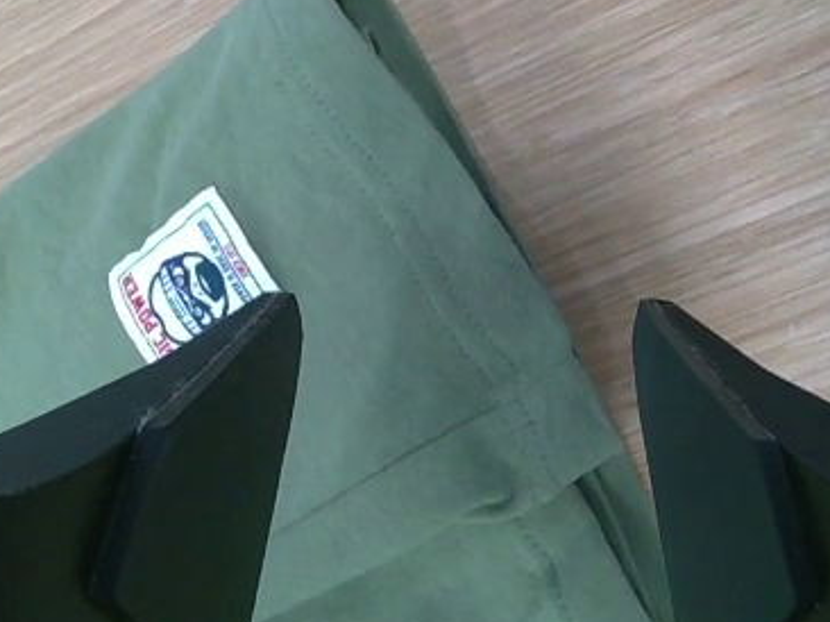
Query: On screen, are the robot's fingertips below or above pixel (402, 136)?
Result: below
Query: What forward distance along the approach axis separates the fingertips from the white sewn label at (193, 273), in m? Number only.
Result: 0.046
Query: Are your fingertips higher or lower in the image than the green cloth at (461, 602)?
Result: higher
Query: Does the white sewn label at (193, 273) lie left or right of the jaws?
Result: left
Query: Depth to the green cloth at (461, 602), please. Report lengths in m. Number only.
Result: 0.212
